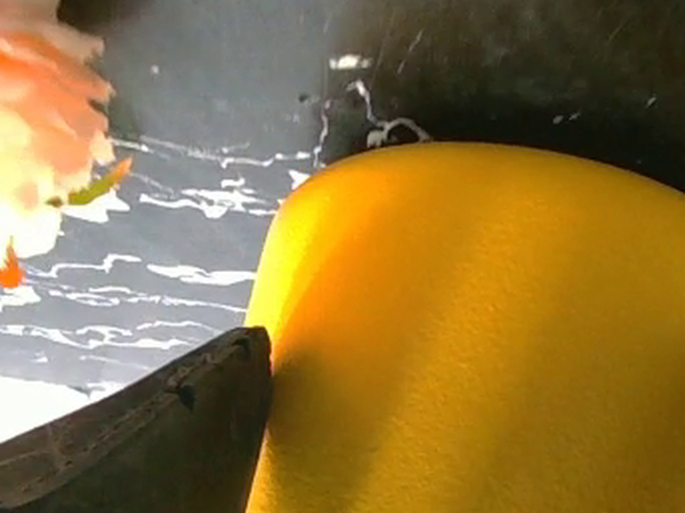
(1) Distance of point 178,62 from the lens?
Solution: Approximately 0.175 m.
(2) What's the camera's distance to point 482,220?
Solution: Approximately 0.142 m.
(3) Who's farther from the camera here, point 612,280 or point 92,364?
Solution: Point 92,364.
(4) Tell me the distance from the viewpoint to point 28,118.
Solution: Approximately 0.139 m.
(5) Does the camera see point 98,214 at a greater distance than point 634,384?
Solution: Yes.
